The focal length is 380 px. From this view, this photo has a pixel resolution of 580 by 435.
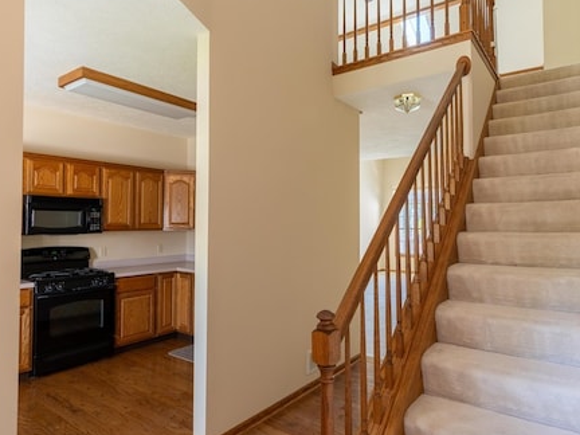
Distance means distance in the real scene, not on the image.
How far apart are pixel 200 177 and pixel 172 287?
8.79 ft

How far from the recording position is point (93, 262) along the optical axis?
14.5 ft

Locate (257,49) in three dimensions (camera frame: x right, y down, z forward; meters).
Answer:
(-0.23, -1.18, 2.63)

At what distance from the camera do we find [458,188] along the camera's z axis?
269 centimetres

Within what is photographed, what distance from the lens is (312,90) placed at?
10.4 ft

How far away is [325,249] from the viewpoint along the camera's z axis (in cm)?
335

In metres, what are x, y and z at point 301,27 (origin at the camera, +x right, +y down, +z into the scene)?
(0.10, -1.57, 3.08)

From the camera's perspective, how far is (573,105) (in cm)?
319

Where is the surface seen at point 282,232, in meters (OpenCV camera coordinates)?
(-0.05, 0.11, 2.85)

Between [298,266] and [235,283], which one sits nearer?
[235,283]

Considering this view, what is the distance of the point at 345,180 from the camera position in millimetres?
3604

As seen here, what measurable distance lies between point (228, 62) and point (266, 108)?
1.38 feet

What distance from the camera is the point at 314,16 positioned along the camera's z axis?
326cm

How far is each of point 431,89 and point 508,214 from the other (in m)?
1.34

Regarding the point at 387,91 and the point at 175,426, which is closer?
the point at 175,426

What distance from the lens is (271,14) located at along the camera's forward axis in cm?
277

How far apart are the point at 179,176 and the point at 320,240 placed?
233 cm

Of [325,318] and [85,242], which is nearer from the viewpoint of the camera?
[325,318]

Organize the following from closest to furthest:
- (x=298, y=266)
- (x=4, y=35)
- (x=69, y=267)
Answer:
(x=4, y=35) < (x=298, y=266) < (x=69, y=267)

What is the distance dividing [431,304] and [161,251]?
3.90 meters

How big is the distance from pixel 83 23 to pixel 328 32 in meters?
2.05

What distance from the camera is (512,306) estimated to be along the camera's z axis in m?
2.02

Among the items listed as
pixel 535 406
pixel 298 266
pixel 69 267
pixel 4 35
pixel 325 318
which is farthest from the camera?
pixel 69 267
